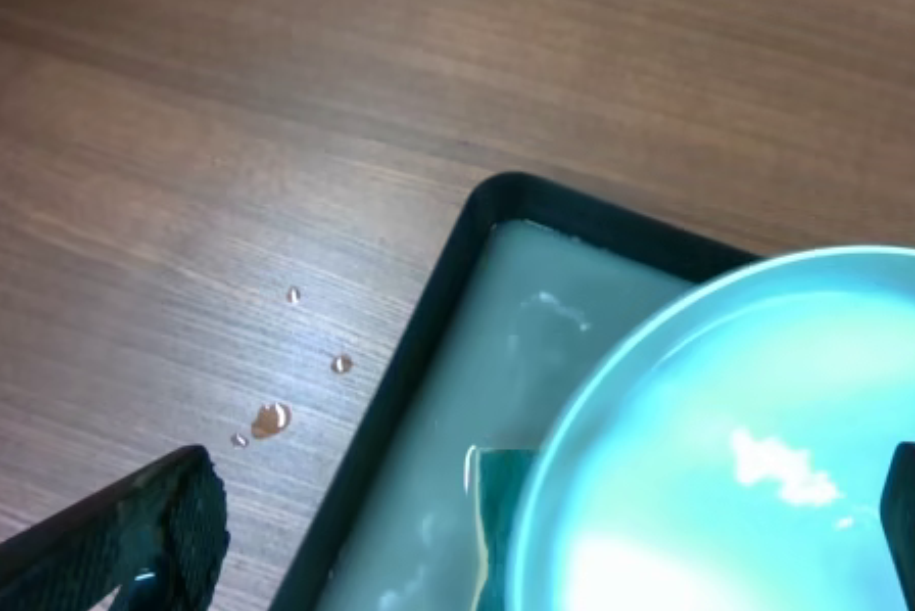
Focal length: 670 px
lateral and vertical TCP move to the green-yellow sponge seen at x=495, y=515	2.6 cm to the left, 17.2 cm down
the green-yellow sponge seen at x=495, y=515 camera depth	30.3 cm
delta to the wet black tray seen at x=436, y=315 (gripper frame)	5.9 cm to the left, 10.5 cm down, 21.2 cm forward
